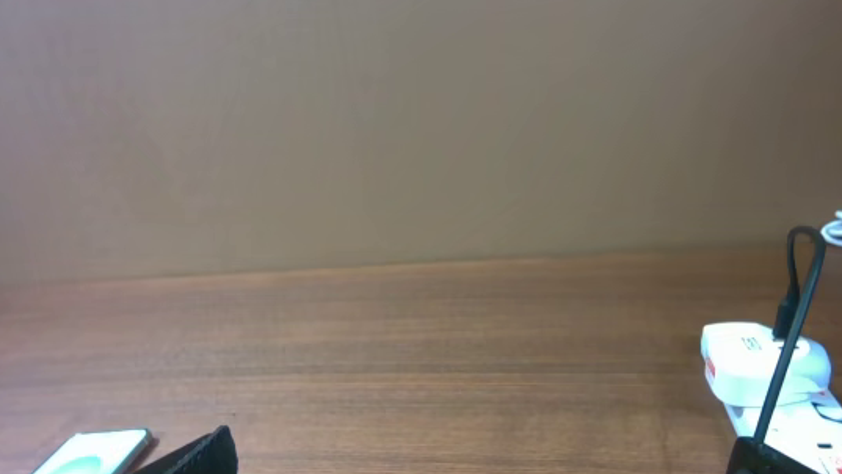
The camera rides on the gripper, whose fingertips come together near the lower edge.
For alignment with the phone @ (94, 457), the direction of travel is left.
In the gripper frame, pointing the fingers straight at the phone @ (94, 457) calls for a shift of 286 mm to the left and 206 mm down.
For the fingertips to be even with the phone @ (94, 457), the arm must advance 207 mm.
